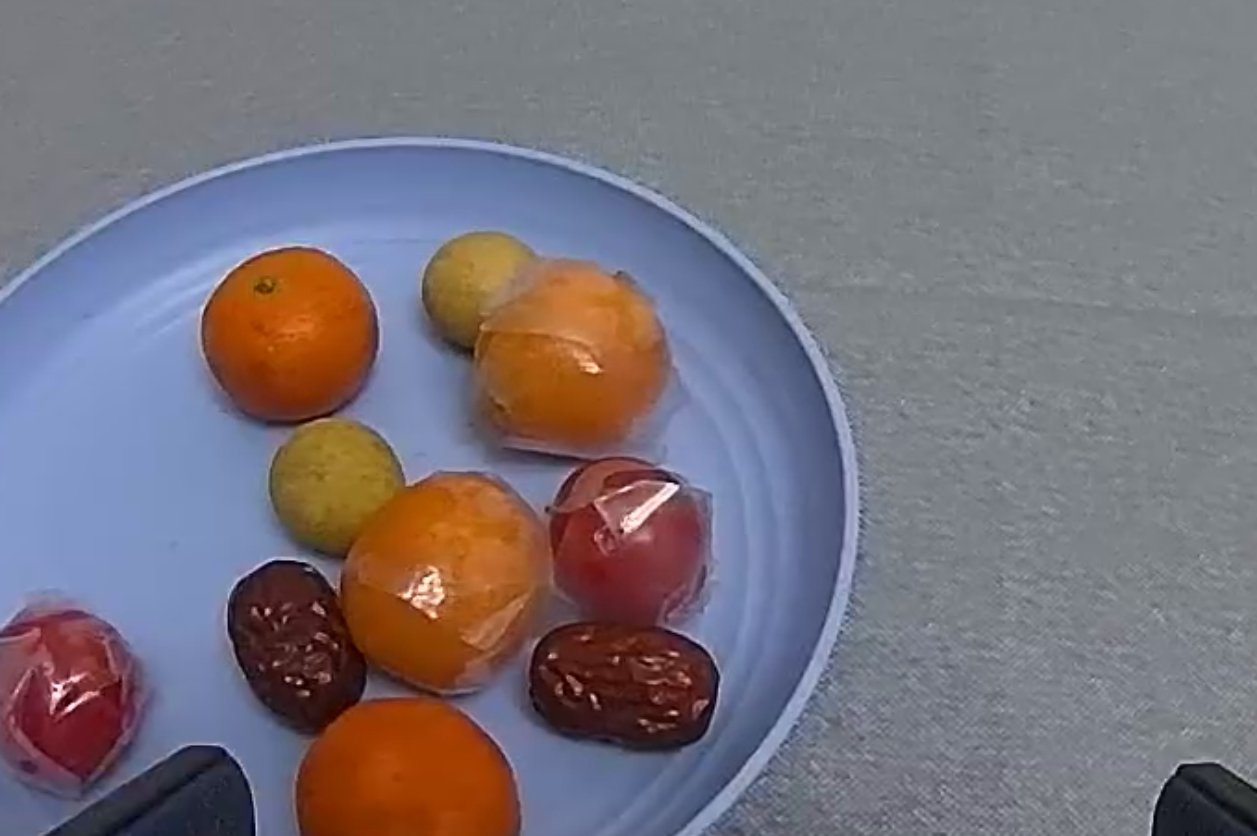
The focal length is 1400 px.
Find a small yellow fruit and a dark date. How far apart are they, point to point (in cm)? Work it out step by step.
Small yellow fruit: pixel (330, 476), depth ≈ 26.1 cm
Dark date: pixel (628, 685), depth ≈ 23.5 cm
Difference across the image ≈ 6.8 cm
Depth difference = 26.1 - 23.5 = 2.6 cm
Straight-line distance = √(difference across the image² + depth difference²) = √(6.8² + 2.6²) = 7.3 cm
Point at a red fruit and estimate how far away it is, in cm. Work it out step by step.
Location: (628, 526)
Edge pixels: (630, 459), (630, 622)
Size in the image = 622 - 459 = 163 px
Real size ≈ 2.9 cm
Depth = focal length × real size / size in the image = 1400 × 2.9 / 163 = 24.9 cm
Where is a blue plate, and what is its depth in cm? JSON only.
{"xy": [73, 459], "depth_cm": 28.1}
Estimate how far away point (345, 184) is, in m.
0.32
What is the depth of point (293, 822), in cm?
23.1
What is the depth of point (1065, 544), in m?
0.28
